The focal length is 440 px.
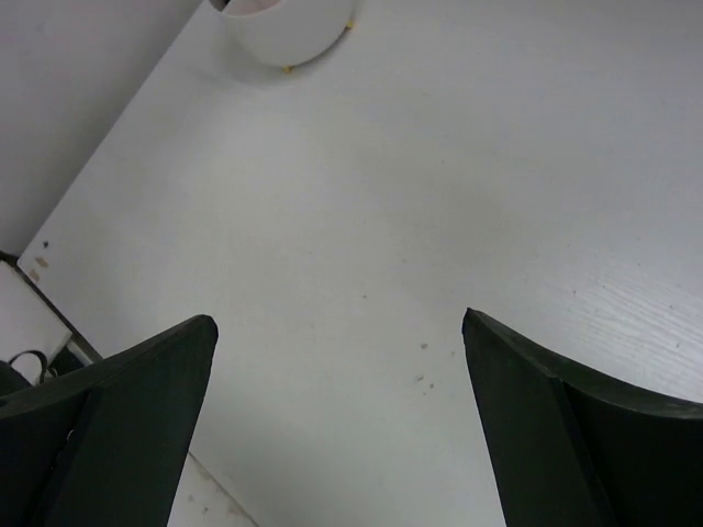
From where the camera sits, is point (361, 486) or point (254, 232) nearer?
point (361, 486)

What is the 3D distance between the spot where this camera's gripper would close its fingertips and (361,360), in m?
0.239

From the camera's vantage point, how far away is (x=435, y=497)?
328 mm

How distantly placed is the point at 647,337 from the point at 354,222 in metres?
0.258

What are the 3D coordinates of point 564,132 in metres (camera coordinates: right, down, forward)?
(0.185, -0.118, 0.379)

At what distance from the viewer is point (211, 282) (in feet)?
1.511

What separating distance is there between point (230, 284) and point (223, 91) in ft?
0.847

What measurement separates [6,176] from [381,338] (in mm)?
545

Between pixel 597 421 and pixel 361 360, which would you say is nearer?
pixel 597 421

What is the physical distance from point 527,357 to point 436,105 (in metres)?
0.380

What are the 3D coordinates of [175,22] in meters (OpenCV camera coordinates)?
(-0.263, -0.360, 0.633)

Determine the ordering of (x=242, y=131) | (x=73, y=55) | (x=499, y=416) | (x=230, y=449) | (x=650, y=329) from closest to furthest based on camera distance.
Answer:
(x=499, y=416) < (x=650, y=329) < (x=230, y=449) < (x=242, y=131) < (x=73, y=55)

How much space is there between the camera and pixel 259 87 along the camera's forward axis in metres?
0.523

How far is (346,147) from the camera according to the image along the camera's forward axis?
1.486 feet

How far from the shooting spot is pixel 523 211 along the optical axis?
37.0 cm

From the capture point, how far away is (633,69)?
375 millimetres

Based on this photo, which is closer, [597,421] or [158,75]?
[597,421]

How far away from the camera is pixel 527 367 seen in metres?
0.094

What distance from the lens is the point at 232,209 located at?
481mm

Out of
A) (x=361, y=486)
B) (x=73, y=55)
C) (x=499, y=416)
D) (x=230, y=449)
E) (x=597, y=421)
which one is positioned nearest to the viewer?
(x=597, y=421)

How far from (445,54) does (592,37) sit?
0.445 ft

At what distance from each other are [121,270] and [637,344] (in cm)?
52.5

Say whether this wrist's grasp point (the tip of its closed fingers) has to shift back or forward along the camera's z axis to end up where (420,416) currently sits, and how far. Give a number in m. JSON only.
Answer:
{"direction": "forward", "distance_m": 0.200}

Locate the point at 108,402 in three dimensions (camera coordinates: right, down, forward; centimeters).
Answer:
(-4.9, 2.7, 8.5)

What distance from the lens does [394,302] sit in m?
0.385

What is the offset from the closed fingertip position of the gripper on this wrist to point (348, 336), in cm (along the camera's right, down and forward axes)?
(0.1, 4.4, 24.1)

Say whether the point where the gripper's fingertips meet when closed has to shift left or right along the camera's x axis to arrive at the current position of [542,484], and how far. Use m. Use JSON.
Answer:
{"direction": "right", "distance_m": 0.044}
